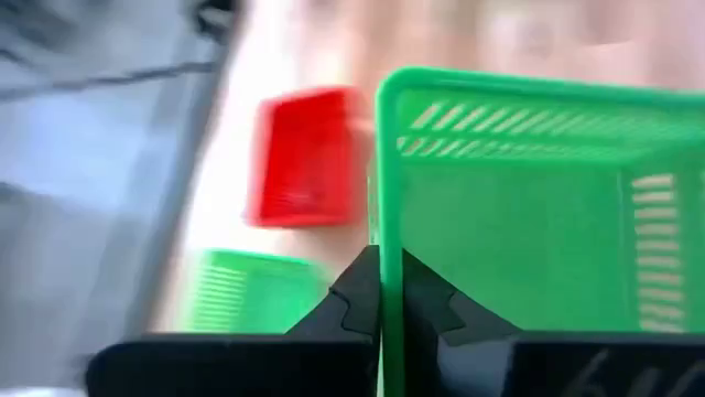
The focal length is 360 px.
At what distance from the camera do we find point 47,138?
7.590 ft

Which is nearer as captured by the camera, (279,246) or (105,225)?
(279,246)

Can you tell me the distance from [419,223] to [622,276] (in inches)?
4.23

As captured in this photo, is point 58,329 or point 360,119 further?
point 58,329

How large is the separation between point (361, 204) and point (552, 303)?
0.903 ft

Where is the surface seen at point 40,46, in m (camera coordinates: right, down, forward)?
(-2.352, -1.155, 2.641)

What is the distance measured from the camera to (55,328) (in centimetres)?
175.5

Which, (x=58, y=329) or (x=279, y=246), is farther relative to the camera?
(x=58, y=329)

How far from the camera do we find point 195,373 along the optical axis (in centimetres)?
3.4

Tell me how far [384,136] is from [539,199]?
0.114 meters

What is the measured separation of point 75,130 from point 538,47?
2.719m

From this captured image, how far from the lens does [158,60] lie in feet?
7.071

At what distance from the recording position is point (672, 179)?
16.2 centimetres

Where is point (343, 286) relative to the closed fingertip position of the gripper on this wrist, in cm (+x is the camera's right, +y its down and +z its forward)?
(-1.3, -0.1, -3.4)

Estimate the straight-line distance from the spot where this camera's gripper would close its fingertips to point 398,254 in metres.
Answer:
0.025

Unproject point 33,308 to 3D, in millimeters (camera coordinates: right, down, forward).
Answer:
(-1688, 560, 1854)

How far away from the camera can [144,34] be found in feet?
7.529

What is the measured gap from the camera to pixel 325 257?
41.8 cm

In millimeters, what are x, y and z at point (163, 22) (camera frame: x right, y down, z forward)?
(-1226, -1146, 2264)

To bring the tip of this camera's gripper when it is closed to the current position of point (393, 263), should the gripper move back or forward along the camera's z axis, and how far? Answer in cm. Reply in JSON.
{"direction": "back", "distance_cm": 2.5}

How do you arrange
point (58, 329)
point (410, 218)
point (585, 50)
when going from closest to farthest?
point (410, 218) → point (585, 50) → point (58, 329)

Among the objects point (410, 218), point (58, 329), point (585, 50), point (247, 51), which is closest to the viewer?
point (410, 218)

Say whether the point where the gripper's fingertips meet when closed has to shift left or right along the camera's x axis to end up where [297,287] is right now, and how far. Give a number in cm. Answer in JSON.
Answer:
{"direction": "left", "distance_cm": 7.6}

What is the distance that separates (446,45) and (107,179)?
2.162 meters

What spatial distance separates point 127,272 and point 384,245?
2.017 meters

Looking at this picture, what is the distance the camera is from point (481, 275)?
0.162 meters

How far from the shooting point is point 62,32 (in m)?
2.668
